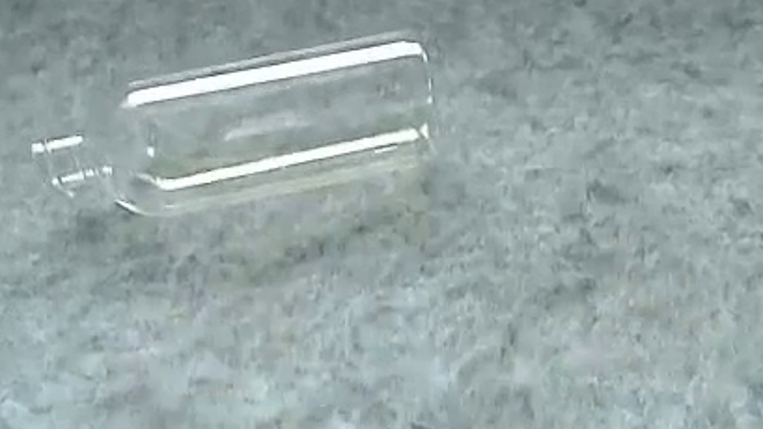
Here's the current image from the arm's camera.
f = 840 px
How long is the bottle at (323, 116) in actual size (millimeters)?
Around 125 millimeters.
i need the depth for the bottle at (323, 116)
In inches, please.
Around 10.8 inches.
